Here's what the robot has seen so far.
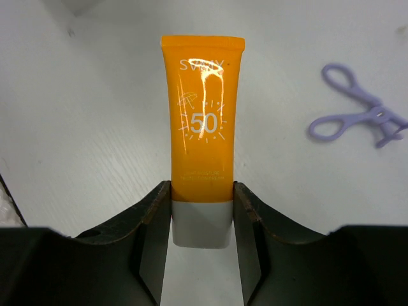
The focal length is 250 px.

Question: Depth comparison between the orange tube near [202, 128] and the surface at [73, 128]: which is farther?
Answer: Of the orange tube near [202, 128] and the surface at [73, 128], the one farther from the camera is the surface at [73, 128].

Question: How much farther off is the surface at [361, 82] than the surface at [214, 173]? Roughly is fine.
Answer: Depth-wise, the surface at [361, 82] exceeds the surface at [214, 173] by 0.12 m.

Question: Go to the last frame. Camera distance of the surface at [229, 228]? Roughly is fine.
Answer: The depth of the surface at [229, 228] is 0.14 m.

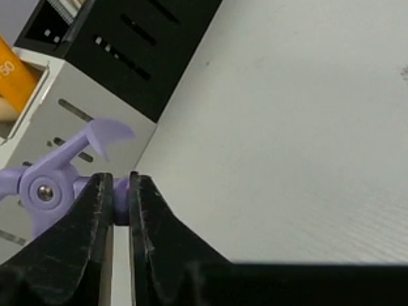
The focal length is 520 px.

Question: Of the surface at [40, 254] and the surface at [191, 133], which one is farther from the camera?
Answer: Of the surface at [191, 133] and the surface at [40, 254], the more remote from the camera is the surface at [191, 133].

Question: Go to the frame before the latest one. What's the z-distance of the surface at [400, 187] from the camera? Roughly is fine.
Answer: From where the picture was taken, the surface at [400, 187] is about 0.25 m away.

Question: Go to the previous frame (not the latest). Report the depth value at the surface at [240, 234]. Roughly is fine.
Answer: The surface at [240, 234] sits 0.10 m from the camera.

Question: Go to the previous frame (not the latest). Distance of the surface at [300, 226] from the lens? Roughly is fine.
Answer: Measured from the camera, the surface at [300, 226] is 0.08 m away.

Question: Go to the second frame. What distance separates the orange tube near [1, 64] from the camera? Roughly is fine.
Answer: The depth of the orange tube near [1, 64] is 0.45 m.

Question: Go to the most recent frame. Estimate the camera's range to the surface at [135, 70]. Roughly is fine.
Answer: The surface at [135, 70] appears at a camera distance of 0.48 m.

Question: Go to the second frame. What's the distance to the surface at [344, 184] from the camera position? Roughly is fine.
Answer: The camera sees the surface at [344, 184] at a depth of 0.38 m.

